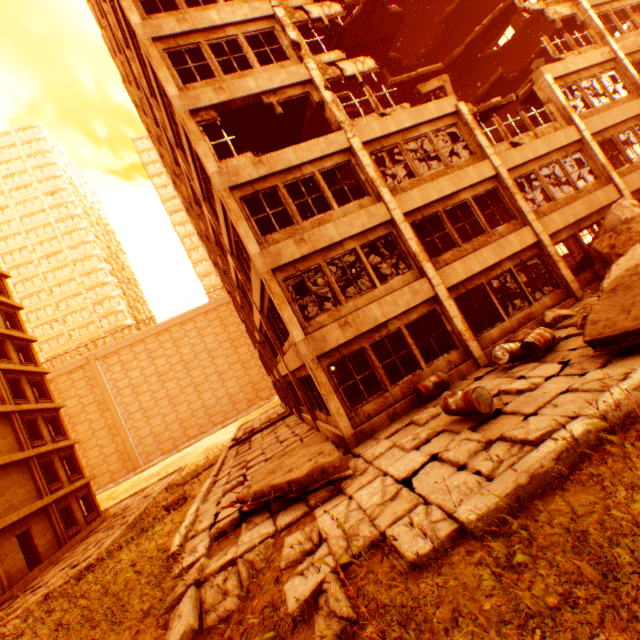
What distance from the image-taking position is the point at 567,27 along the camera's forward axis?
663 inches

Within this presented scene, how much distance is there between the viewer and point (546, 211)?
12555 millimetres

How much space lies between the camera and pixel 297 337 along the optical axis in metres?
9.53

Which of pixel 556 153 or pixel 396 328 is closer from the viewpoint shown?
pixel 396 328

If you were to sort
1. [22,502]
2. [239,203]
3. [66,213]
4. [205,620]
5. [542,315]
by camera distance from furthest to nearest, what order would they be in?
[66,213]
[22,502]
[542,315]
[239,203]
[205,620]

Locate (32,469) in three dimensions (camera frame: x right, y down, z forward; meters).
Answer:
(-17.94, 9.33, 19.97)

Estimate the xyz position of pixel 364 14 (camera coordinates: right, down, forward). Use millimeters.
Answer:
(2431, -16692, 17484)

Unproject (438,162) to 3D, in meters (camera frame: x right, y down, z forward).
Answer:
(6.27, -8.33, 16.92)

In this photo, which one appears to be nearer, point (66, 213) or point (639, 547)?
point (639, 547)

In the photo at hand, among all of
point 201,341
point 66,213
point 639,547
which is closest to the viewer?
point 639,547

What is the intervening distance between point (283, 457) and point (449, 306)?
726 centimetres

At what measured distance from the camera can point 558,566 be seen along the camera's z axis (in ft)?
9.78

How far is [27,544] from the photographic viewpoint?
19.3 meters

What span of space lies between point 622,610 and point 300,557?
4.37 metres

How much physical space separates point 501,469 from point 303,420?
15.2 meters

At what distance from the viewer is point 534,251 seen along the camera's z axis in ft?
39.4

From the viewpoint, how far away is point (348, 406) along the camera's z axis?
31.3 feet

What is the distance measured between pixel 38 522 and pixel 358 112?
3109cm

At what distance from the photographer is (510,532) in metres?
3.74

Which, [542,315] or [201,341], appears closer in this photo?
[542,315]

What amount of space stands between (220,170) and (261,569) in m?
10.6

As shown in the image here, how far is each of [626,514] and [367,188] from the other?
34.4 feet

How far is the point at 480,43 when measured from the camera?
19.2 metres
